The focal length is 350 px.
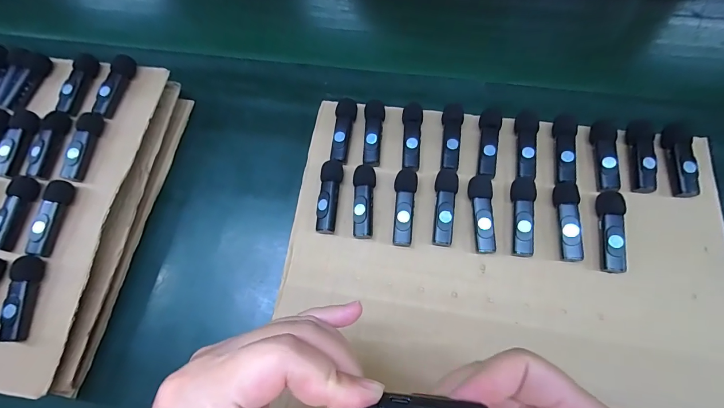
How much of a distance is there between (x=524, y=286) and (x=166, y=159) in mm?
356

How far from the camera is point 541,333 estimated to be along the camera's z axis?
0.26 metres

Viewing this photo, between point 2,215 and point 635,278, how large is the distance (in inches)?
20.35

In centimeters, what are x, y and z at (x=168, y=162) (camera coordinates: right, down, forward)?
(-19.9, -4.3, 36.0)

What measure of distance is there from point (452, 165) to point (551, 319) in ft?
0.47

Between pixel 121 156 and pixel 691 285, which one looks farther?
pixel 121 156

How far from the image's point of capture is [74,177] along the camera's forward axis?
307 millimetres

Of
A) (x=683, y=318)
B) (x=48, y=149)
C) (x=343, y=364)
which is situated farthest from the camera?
(x=48, y=149)

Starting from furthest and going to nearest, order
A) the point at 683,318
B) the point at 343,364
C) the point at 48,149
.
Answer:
1. the point at 48,149
2. the point at 683,318
3. the point at 343,364

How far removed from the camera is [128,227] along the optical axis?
322 mm

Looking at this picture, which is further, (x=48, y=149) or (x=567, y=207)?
(x=48, y=149)

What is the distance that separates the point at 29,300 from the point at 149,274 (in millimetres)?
83

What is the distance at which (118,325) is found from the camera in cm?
31.7

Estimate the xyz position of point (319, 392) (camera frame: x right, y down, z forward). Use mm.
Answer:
(-16, 70, 131)

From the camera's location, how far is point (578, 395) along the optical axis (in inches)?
5.94

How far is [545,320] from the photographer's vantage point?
26.8cm

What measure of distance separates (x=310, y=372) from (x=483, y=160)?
9.32 inches

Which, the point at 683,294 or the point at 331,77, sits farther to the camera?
the point at 331,77

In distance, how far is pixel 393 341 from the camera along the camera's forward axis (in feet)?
0.89

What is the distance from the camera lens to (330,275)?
0.29 meters

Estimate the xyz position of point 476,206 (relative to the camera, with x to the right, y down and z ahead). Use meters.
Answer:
(0.095, 0.002, 0.289)

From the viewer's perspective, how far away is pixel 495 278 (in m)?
0.28

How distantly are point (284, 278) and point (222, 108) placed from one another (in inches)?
8.14
